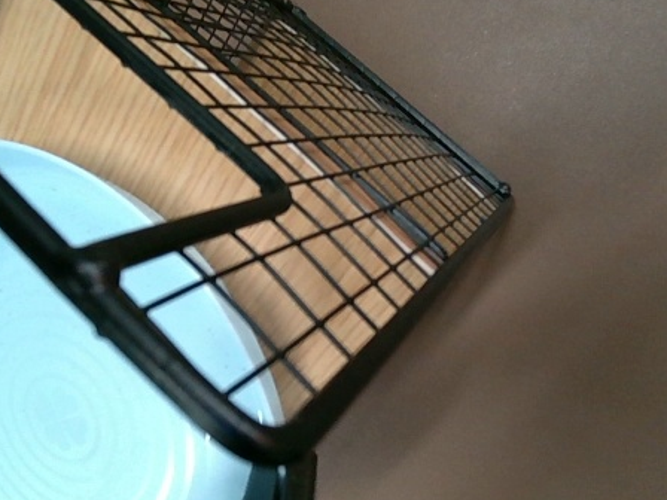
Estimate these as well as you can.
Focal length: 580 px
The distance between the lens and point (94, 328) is 60 millimetres.
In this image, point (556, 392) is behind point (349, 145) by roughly 126 millimetres.
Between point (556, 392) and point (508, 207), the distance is 102 millimetres.
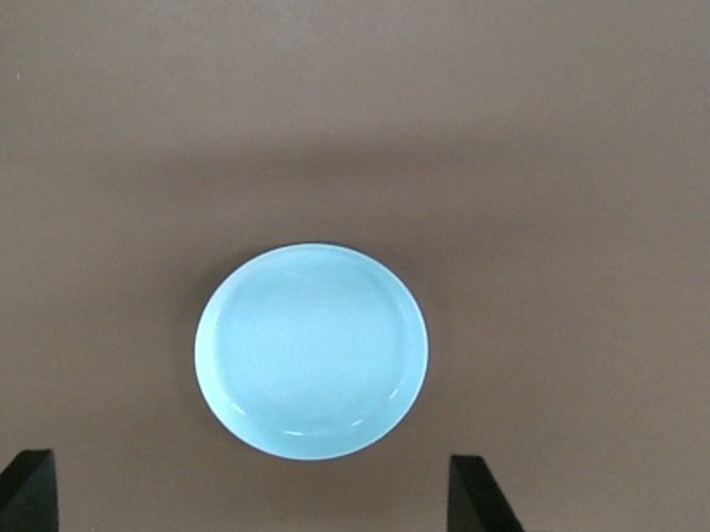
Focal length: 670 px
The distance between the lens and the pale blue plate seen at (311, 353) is 549 millimetres.
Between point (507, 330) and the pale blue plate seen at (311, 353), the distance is 161 millimetres.
